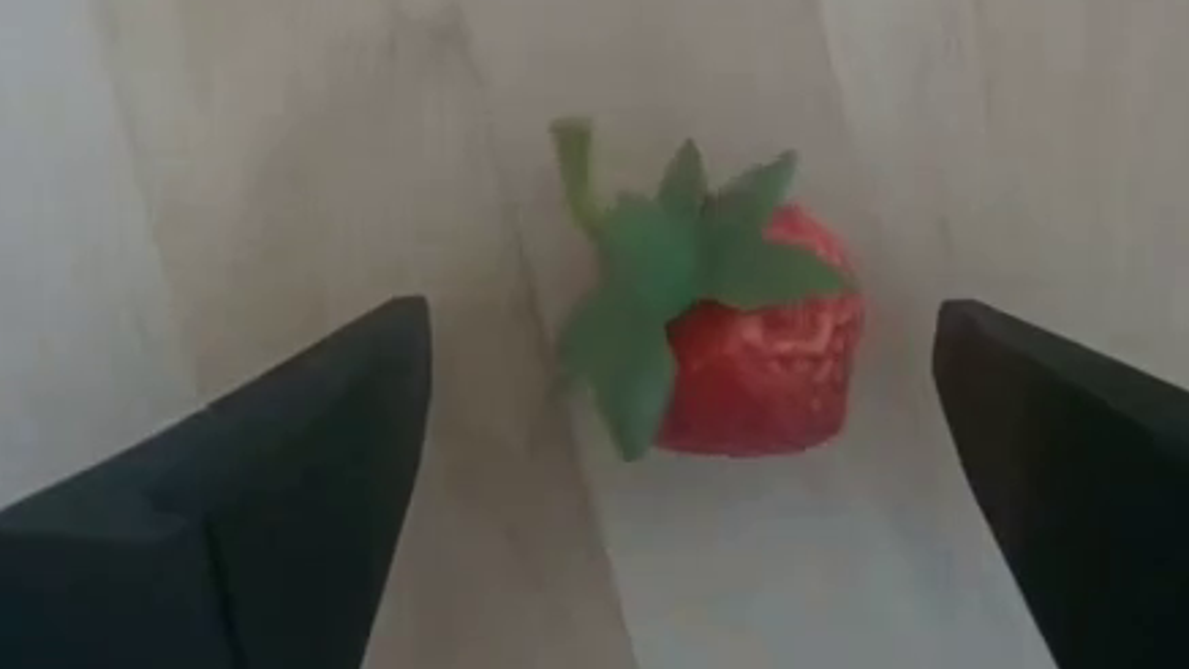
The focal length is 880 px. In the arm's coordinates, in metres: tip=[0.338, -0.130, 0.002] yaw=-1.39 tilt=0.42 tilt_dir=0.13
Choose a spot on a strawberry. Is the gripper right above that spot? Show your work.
Strawberry: at (711, 333)
Going straight down, the gripper lands at: (668, 357)
Offset right in the image ~ 0.003 m
Offset up in the image ~ 0.005 m
Image right, in the arm's axes = (cos(yaw), sin(yaw)) = (cos(-1.39), sin(-1.39)) = (0.180, -0.984)
Image up, in the arm's axes = (-sin(yaw), cos(yaw)) = (0.984, 0.180)
Move = offset right * image right + offset up * image up = 0.003 * (0.180, -0.984) + 0.005 * (0.984, 0.180) = (0.005, -0.002) m
Target = tip + move = (0.338, -0.130) + (0.005, -0.002) = (0.343, -0.132) m
Length of the move = sqrt(0.005**2 + (-0.002)**2) = 0.005 m
Lined up (within 0.02 m)? 0.005 < 0.02, so yes
